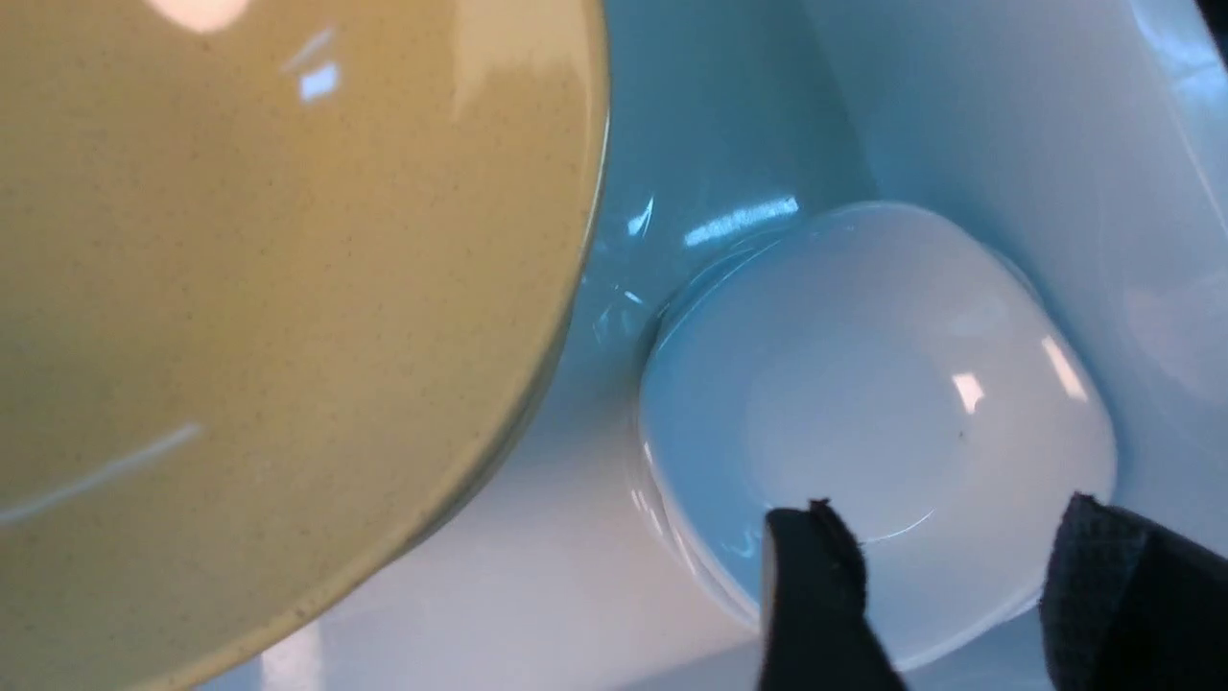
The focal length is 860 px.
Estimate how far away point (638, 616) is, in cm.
32.4
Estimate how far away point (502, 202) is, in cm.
17.0
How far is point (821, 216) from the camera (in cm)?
27.2
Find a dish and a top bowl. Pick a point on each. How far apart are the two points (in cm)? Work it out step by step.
Dish: pixel (878, 384), depth ≈ 28.1 cm
Top bowl: pixel (241, 289), depth ≈ 21.3 cm
Offset across the image ≈ 17.8 cm
Depth offset = 28.1 − 21.3 = 6.8 cm
Straight-line distance = √(offset across the image² + depth offset²) = √(17.8² + 6.8²) = 19.1 cm
